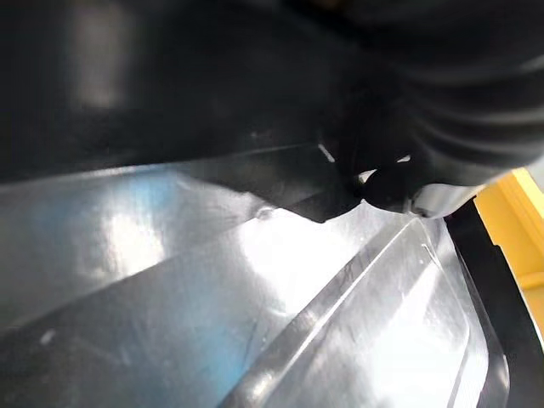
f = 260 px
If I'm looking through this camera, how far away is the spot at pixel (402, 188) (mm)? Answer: 90
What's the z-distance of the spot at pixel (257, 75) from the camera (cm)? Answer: 6.3
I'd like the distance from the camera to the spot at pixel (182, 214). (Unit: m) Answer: 0.068
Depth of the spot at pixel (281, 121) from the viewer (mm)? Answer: 84
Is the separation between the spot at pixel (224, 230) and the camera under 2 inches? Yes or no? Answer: No
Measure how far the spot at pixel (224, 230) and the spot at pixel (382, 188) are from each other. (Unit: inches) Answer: 2.5
